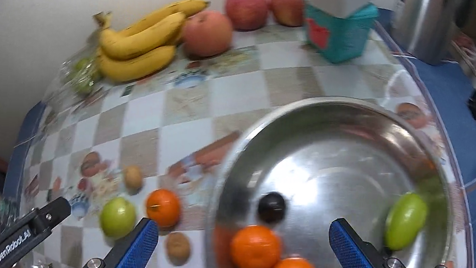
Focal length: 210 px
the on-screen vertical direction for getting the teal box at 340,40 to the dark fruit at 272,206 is down
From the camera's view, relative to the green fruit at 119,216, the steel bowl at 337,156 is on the right.
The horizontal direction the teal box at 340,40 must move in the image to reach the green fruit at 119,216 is left.
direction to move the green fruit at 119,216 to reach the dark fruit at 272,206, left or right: right
